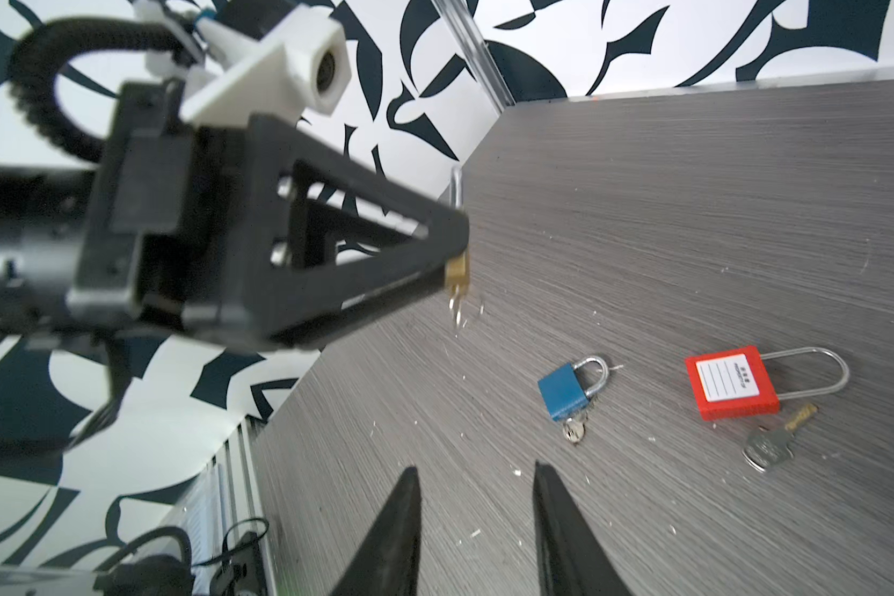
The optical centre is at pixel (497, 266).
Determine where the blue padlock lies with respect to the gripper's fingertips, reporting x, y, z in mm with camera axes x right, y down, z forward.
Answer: (75, 46, 218)
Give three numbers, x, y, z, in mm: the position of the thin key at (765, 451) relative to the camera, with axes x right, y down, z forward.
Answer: (183, 104, 231)
